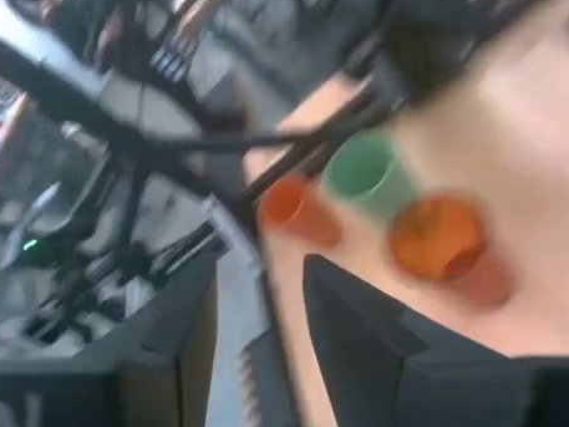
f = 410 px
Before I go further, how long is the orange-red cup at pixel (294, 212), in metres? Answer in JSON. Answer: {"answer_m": 0.102}
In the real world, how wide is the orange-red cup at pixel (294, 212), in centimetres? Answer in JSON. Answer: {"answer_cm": 6.3}
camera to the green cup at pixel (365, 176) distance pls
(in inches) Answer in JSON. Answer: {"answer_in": 18.9}
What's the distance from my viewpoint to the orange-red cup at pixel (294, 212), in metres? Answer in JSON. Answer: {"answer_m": 0.553}
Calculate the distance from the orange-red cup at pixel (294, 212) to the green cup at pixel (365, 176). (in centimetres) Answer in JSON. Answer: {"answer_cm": 11.2}
